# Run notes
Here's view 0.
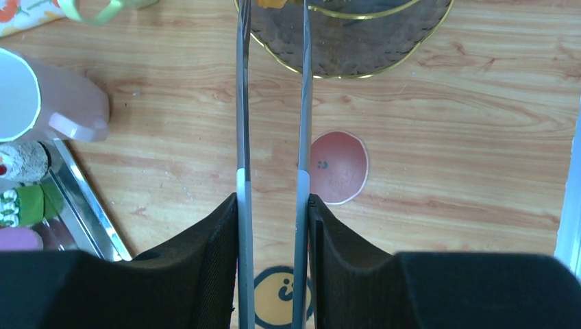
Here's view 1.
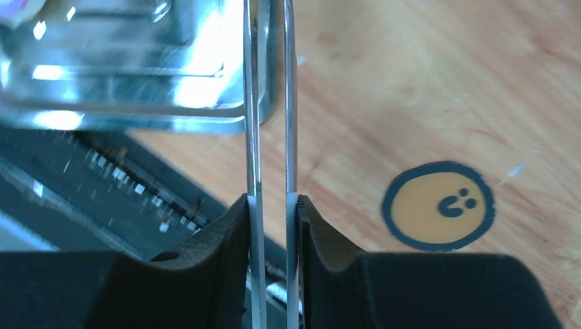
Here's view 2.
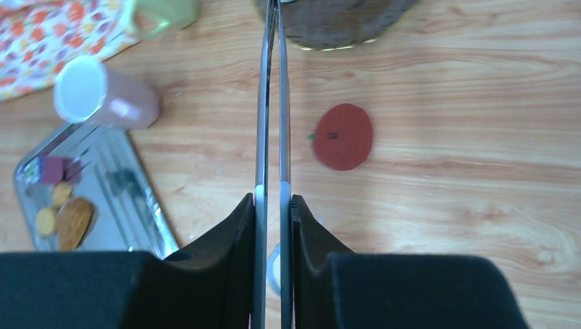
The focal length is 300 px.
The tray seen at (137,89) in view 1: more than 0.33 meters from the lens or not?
No.
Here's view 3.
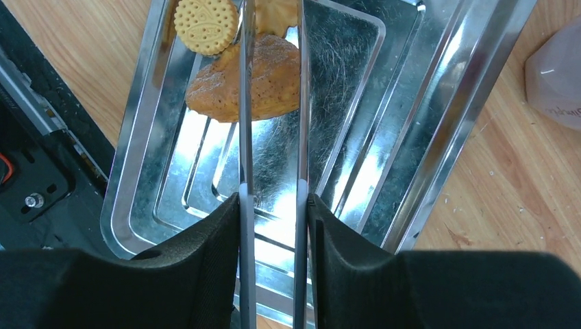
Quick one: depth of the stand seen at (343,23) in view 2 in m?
The distance between the lens and the stand seen at (343,23) in view 2 is 0.366 meters.
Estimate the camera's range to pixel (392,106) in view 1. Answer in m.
The camera is separated from pixel (392,106) in view 1 by 0.226 meters.
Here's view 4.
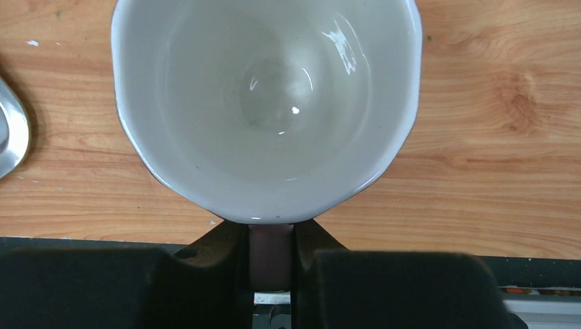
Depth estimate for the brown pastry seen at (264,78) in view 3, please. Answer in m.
Seen from the camera, the brown pastry seen at (264,78) in view 3 lies at a depth of 0.208 meters.
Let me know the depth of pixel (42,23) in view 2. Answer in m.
Looking through the camera, pixel (42,23) in view 2 is about 0.549 meters away.
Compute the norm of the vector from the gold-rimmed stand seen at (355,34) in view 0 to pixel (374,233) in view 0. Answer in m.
From the gold-rimmed stand seen at (355,34) in view 0 to pixel (374,233) in view 0 it is 0.234 meters.
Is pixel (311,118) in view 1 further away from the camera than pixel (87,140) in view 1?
No.
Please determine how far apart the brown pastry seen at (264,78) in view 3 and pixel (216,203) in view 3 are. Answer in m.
As the crow flies, the brown pastry seen at (264,78) in view 3 to pixel (216,203) in view 3 is 0.116 meters.
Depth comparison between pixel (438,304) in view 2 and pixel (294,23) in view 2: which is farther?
Comparing pixel (438,304) in view 2 with pixel (294,23) in view 2, the object at greater depth is pixel (294,23) in view 2.
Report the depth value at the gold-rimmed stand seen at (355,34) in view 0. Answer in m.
The range from the camera to the gold-rimmed stand seen at (355,34) in view 0 is 0.336 meters.
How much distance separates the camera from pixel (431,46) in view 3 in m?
The scene depth at pixel (431,46) in view 3 is 0.217 meters.
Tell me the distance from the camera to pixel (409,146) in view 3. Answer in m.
Relative to the camera, pixel (409,146) in view 3 sits at a depth of 0.232 meters.
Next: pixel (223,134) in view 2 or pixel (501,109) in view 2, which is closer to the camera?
Of pixel (223,134) in view 2 and pixel (501,109) in view 2, the shallower in depth is pixel (501,109) in view 2.
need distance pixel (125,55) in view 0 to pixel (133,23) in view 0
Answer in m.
The distance of pixel (125,55) in view 0 from pixel (133,23) in view 0 is about 0.041 meters.
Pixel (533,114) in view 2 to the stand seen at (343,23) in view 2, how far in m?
The real-world distance between pixel (533,114) in view 2 and the stand seen at (343,23) in view 2 is approximately 0.236 meters.
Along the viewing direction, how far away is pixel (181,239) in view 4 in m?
The range from the camera to pixel (181,239) in view 4 is 0.217 meters.
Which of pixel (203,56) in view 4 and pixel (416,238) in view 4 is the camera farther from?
Of pixel (203,56) in view 4 and pixel (416,238) in view 4, the more distant from the viewpoint is pixel (416,238) in view 4.
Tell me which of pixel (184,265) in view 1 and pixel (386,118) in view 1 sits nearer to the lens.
Comparing pixel (184,265) in view 1 with pixel (386,118) in view 1, the nearer to the camera is pixel (184,265) in view 1.
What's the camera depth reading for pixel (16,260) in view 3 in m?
Looking through the camera, pixel (16,260) in view 3 is about 0.034 meters away.
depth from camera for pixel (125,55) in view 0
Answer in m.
From where the picture was taken, pixel (125,55) in view 0 is about 0.364 meters away.
